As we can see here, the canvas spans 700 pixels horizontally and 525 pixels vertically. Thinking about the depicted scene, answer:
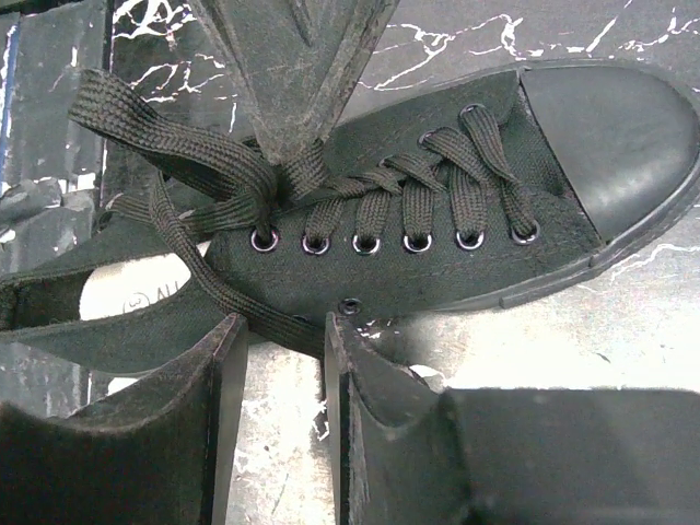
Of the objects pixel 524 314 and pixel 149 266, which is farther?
pixel 524 314

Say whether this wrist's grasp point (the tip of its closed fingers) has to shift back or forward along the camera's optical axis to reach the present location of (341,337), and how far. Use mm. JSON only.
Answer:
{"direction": "back", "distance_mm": 30}

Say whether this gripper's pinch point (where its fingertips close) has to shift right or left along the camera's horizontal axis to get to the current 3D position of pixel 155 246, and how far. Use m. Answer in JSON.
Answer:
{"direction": "left", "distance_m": 0.049}

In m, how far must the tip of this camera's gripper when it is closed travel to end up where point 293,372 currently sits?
0.059

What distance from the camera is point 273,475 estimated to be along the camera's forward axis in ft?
0.633

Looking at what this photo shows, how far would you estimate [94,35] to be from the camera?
257mm

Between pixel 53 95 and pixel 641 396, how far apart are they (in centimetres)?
30.8

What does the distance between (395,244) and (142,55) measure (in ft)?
0.622

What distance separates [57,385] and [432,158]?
20.3cm

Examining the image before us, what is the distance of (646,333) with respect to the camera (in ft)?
0.600

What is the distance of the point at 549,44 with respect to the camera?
21.1 centimetres

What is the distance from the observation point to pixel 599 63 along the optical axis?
17.2 cm

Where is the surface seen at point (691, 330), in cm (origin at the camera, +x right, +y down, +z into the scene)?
(12.3, 2.5, 18.1)

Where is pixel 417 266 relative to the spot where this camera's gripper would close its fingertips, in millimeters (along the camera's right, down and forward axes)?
(42, -18, 6)

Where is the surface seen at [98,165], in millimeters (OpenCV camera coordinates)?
(-133, -51, 240)

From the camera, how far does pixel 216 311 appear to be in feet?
0.505

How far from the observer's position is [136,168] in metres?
0.233

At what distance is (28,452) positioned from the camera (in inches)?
1.51

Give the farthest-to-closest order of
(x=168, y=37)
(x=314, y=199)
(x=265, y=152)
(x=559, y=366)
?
(x=168, y=37)
(x=559, y=366)
(x=314, y=199)
(x=265, y=152)

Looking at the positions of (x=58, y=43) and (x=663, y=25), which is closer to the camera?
(x=663, y=25)

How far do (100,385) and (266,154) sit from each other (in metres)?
0.155

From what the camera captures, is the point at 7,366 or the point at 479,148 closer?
the point at 479,148

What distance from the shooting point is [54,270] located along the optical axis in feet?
0.532

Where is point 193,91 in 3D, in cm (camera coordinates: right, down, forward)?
(-8.0, -8.8, 23.7)

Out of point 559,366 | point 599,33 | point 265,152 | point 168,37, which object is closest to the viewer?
point 265,152

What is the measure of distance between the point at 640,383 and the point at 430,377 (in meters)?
0.074
